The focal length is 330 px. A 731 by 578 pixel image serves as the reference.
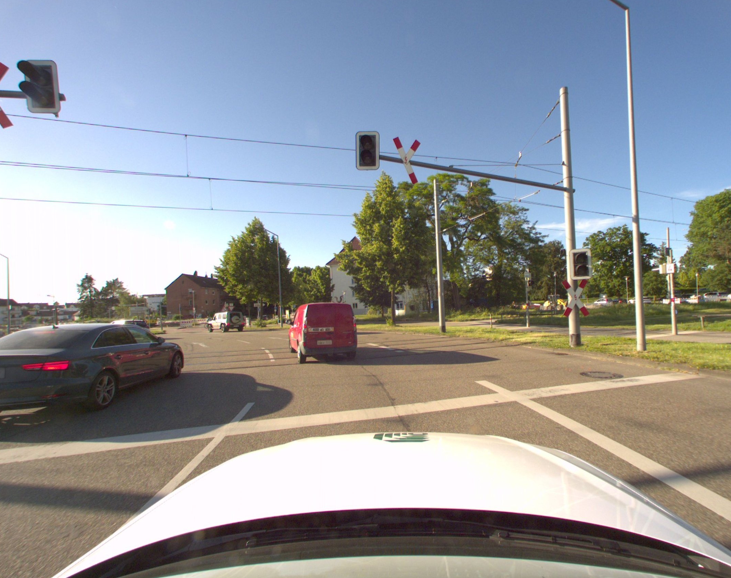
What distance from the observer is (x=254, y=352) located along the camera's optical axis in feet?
42.9

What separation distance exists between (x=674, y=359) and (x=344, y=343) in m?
8.17

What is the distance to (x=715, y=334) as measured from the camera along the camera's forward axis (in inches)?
451

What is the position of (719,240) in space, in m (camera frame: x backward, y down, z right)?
(-65.51, -10.44, 76.84)

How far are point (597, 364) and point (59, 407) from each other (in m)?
10.1

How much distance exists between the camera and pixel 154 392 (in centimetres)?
690

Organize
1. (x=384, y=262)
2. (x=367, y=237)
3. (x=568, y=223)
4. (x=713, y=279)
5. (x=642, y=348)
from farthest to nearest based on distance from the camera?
(x=713, y=279) > (x=367, y=237) > (x=384, y=262) > (x=568, y=223) > (x=642, y=348)

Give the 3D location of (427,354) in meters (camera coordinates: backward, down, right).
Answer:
(-10.50, 2.10, 2.04)

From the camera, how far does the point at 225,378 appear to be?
7947 millimetres

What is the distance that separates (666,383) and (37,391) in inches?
383

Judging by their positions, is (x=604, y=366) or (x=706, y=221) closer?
(x=604, y=366)

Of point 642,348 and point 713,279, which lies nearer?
point 642,348

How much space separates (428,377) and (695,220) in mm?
98516

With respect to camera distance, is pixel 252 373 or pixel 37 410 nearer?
pixel 37 410

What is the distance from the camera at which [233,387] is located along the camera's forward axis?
6.94 meters

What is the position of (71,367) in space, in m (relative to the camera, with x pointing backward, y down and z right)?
(-5.27, 1.15, -4.28)

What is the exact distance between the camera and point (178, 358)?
854 cm

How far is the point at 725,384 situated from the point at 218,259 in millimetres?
39263

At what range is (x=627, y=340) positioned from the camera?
10.7 metres

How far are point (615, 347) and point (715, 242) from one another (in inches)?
3553

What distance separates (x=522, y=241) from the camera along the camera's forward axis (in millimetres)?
34105

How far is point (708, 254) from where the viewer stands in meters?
64.4

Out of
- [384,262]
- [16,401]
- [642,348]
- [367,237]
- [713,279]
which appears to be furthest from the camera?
[713,279]
